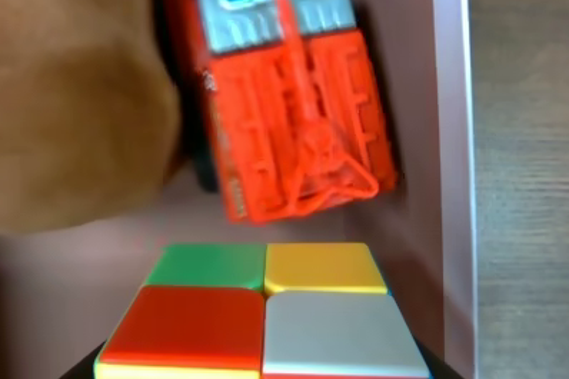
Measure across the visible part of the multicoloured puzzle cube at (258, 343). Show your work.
Physical size ≈ 4.8 cm
Edge pixels: (106, 343), (415, 343)
Size in pixels = 415 - 106 = 309 px
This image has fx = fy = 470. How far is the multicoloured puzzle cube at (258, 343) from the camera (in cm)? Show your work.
Distance = focal length * physical size / size in pixels = 470 * 4.8 / 309 = 7.3 cm
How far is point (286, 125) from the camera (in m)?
0.12
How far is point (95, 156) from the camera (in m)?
0.12
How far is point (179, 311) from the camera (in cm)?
8.0
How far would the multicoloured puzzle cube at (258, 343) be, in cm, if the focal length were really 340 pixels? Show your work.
Distance = focal length * physical size / size in pixels = 340 * 4.8 / 309 = 5.3 cm
